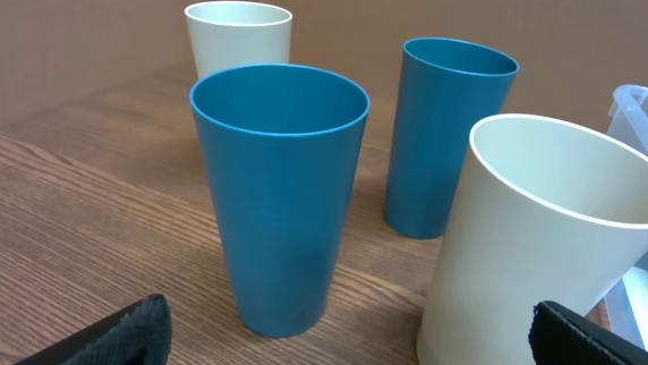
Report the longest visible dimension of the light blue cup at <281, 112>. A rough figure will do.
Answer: 163 mm
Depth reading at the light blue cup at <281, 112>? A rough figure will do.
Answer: 236 mm
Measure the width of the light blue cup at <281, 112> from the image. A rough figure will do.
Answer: 74 mm
